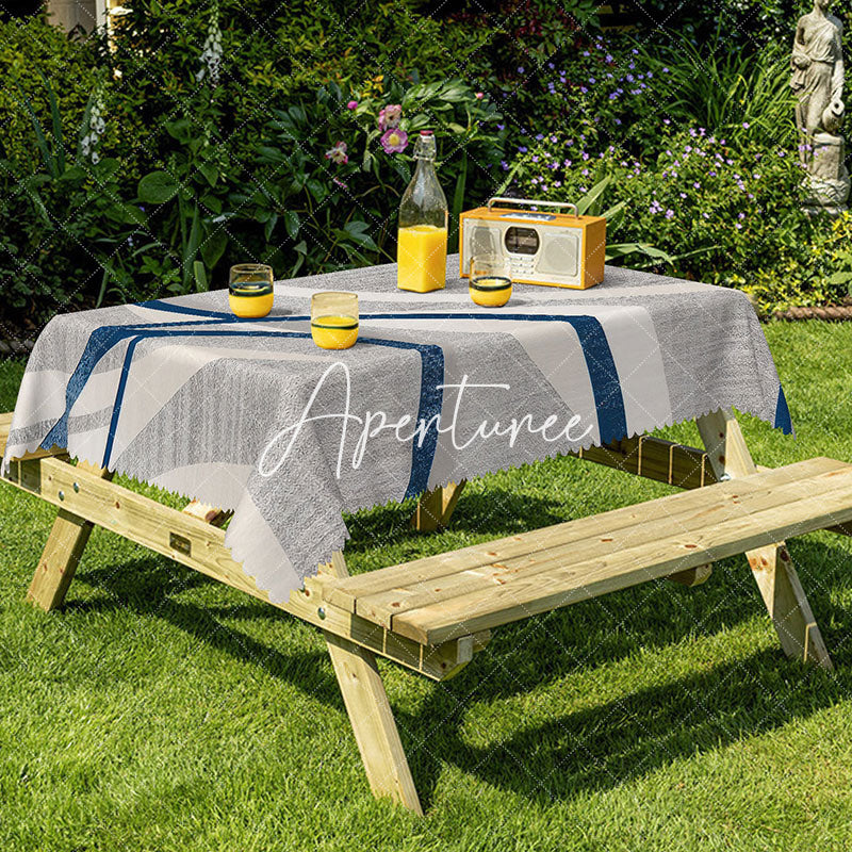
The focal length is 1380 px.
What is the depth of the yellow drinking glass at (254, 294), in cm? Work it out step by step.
Edge pixels: (251, 263), (251, 319)
Real size ~ 13.5 cm
Size in the image = 319 - 263 = 56 px
Distance from the camera = focal length * real size / size in the image = 1380 * 13.5 / 56 = 332.7 cm
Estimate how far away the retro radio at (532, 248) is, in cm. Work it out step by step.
Edge pixels: (458, 236), (605, 250)
Real size ~ 39.1 cm
Size in the image = sqrt((605 - 458)**2 + (250 - 236)**2) = 148 px
Distance from the camera = focal length * real size / size in the image = 1380 * 39.1 / 148 = 364.6 cm
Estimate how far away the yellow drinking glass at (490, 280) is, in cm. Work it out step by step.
Edge pixels: (490, 253), (490, 307)
Real size ~ 13.4 cm
Size in the image = 307 - 253 = 54 px
Distance from the camera = focal length * real size / size in the image = 1380 * 13.4 / 54 = 342.4 cm
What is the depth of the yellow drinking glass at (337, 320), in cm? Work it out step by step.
Edge pixels: (334, 291), (334, 349)
Real size ~ 12.9 cm
Size in the image = 349 - 291 = 58 px
Distance from the camera = focal length * real size / size in the image = 1380 * 12.9 / 58 = 306.9 cm
